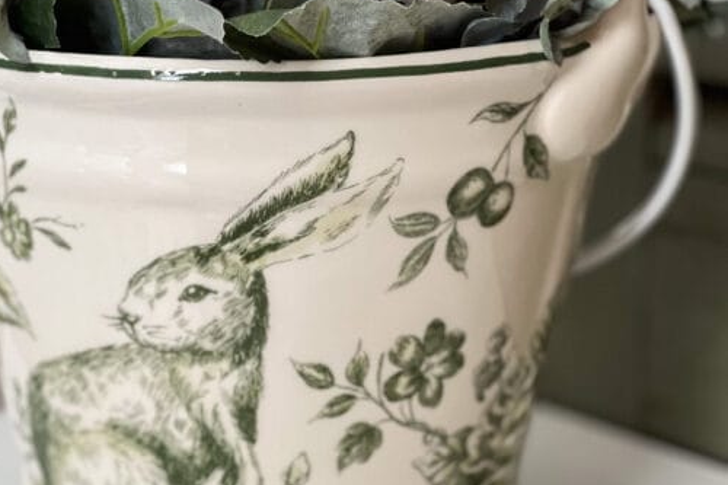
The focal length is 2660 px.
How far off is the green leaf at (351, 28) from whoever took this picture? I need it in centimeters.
~62.1 centimeters
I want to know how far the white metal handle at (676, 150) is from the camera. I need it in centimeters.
~74.2 centimeters
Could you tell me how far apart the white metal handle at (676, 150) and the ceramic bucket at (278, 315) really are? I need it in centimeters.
~15.1 centimeters
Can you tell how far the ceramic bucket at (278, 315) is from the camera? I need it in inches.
~25.5 inches
